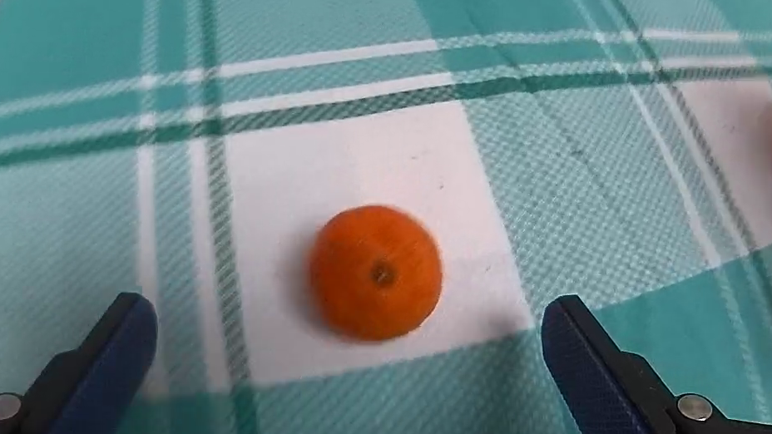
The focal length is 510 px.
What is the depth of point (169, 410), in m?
0.112
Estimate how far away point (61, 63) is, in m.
0.169
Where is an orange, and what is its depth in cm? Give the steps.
Position in the image: (376, 269)
Endpoints: (359, 207), (391, 337)
Apparent span = √((391 − 359)² + (337 − 207)²) = 134 px
Real span ≈ 3.2 cm
Depth = focal length × real span ÷ apparent span = 510 × 3.2 ÷ 134 = 12.2 cm
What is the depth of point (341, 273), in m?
0.113
